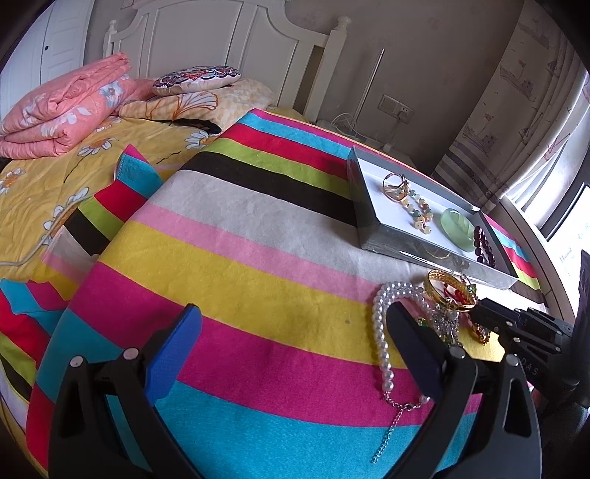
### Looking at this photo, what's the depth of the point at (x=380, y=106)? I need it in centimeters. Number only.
91.2

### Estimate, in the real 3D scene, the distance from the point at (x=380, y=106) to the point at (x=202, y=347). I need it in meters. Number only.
1.179

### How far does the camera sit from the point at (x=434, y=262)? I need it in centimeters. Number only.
20.1

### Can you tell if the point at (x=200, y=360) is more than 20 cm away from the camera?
No.

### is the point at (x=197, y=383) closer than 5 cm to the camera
No.

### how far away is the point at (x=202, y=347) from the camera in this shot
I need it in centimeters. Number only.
11.1

